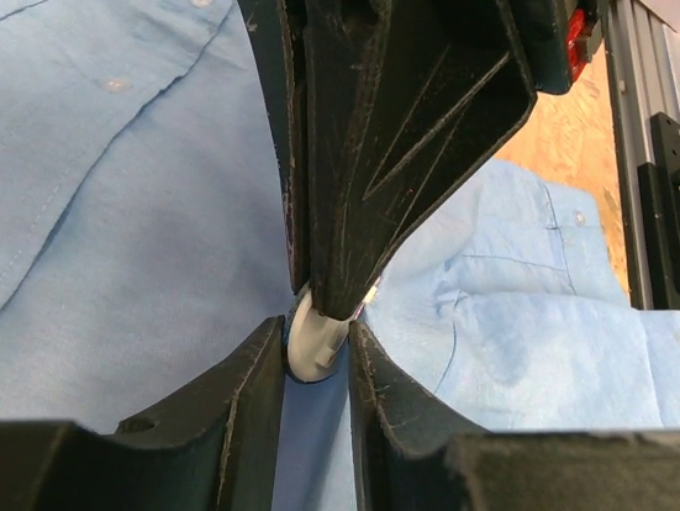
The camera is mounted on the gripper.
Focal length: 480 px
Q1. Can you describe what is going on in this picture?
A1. A light blue button-up shirt is spread out on a wooden surface. Dark gripper fingers at the bottom of the view and another black gripper-like tool coming from above meet at a small, pale, rounded object over the shirt. A metal rail with black fittings is visible at the right edge.

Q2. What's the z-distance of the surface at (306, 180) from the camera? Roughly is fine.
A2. Looks like 119 millimeters.

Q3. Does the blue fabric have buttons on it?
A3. Yes, there are small buttons on it.

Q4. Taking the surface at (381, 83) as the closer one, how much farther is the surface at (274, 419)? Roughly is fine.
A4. Roughly 22 millimeters farther from the camera.

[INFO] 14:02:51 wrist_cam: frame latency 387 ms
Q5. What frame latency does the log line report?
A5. 387 ms

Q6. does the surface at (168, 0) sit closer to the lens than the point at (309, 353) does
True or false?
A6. False.

